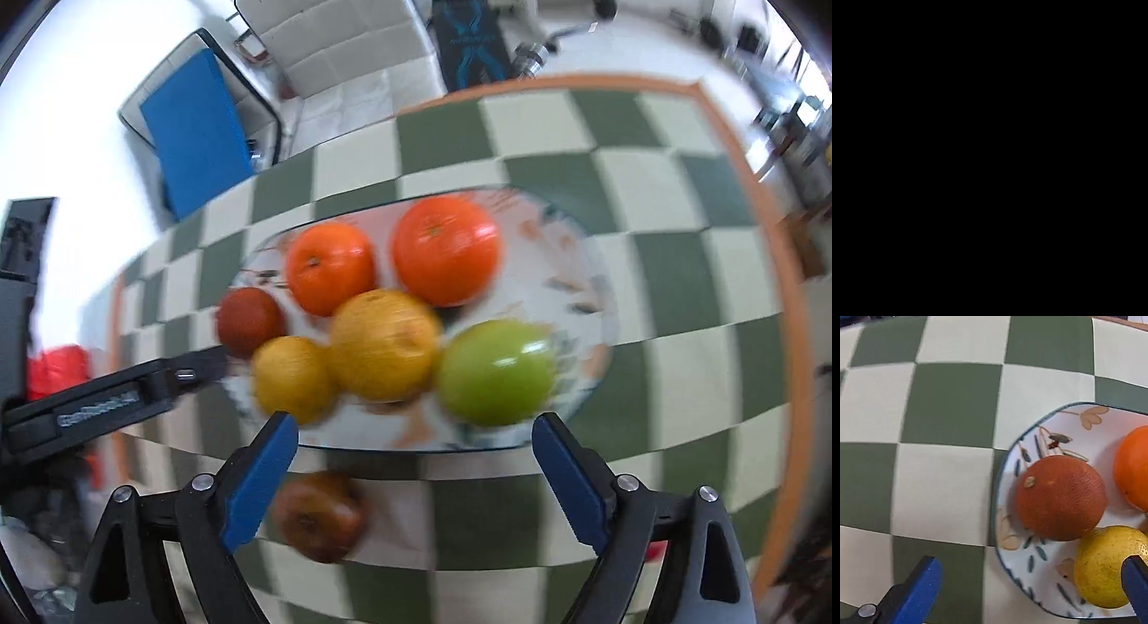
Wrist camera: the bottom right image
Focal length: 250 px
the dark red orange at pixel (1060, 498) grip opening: 6 cm.
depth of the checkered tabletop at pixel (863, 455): 19 cm.
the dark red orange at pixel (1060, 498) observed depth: 14 cm.
